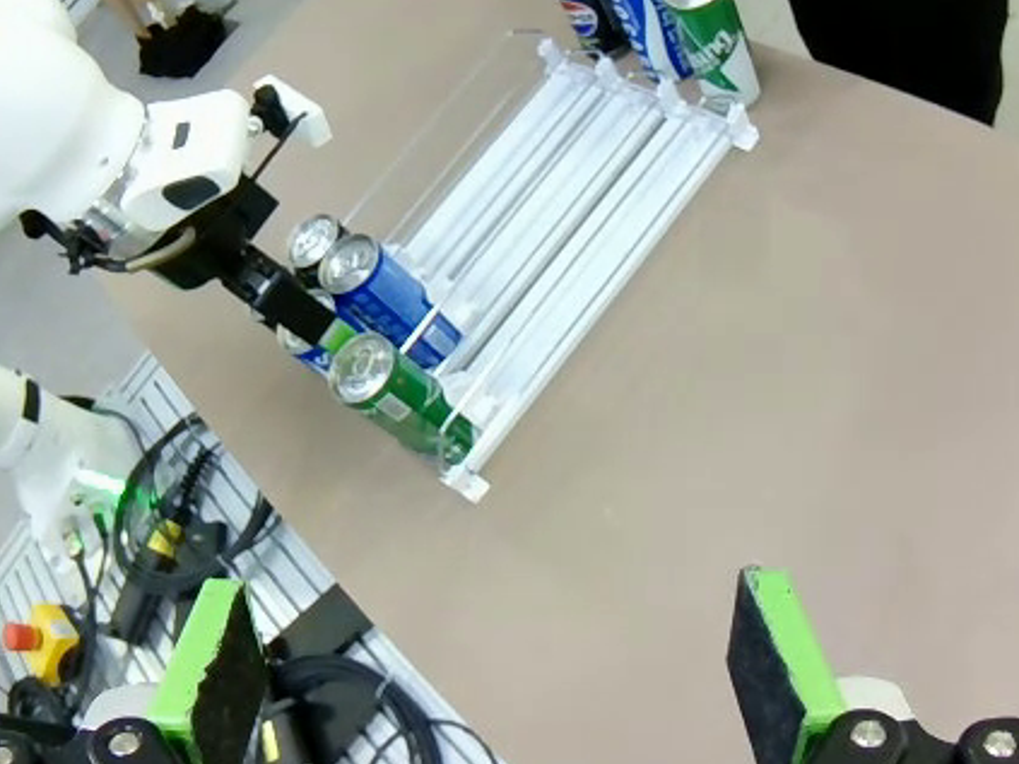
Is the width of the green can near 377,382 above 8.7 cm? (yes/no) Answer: no
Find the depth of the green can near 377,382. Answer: Estimated at 57.1 cm.
